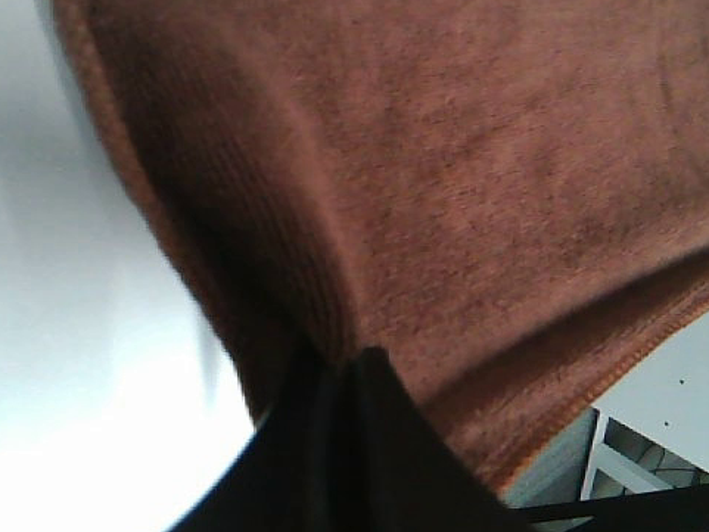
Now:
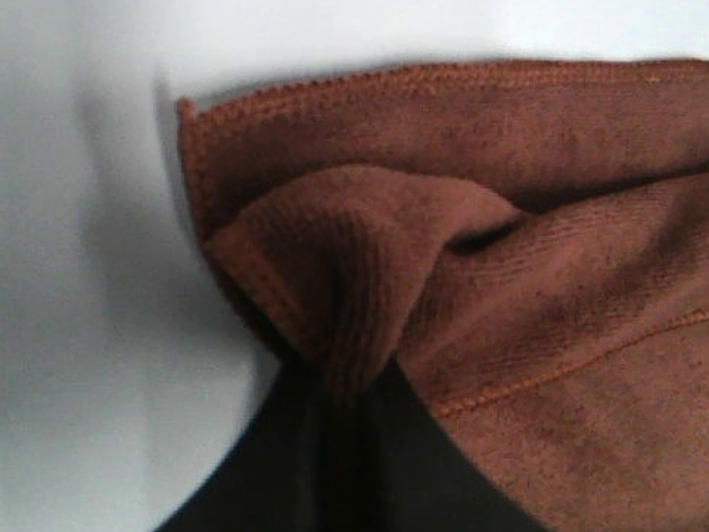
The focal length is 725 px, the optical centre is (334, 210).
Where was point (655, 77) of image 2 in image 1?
out of view
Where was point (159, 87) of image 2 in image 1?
out of view
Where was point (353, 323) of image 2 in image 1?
moved
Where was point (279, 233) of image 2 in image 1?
moved
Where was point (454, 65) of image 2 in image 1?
out of view
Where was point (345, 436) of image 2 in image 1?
on the gripper
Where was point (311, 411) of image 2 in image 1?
on the gripper
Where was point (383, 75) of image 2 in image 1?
out of view
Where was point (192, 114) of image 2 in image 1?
out of view
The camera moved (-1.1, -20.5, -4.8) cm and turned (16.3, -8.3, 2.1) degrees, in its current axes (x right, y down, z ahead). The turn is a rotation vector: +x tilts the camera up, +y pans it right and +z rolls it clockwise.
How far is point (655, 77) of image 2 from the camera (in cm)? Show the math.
Same point in image 1: out of view, so can't triangulate
Depth by eye ≈ 18.9 cm
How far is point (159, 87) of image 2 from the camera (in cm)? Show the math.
Same point in image 1: out of view, so can't triangulate
Depth by eye ≈ 12.9 cm
